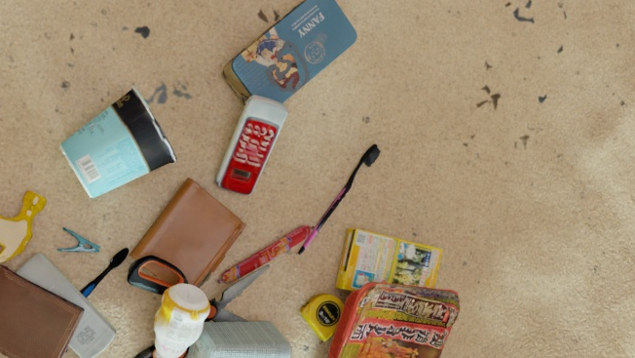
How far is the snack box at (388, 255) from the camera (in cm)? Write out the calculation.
Edges: (341, 257), (436, 279)
True size ≈ 13.8 cm
Size in pixels = √((436 - 341)² + (279 - 257)²) = 98 px
Focal length ≈ 890 px
Depth = focal length · true size / size in pixels = 890 · 13.8 / 98 = 125.3 cm
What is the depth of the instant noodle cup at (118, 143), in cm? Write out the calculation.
Edges: (73, 171), (158, 123)
True size ≈ 12.3 cm
Size in pixels = √((158 - 73)² + (171 - 123)²) = 98 px
Depth = focal length · true size / size in pixels = 890 · 12.3 / 98 = 111.7 cm
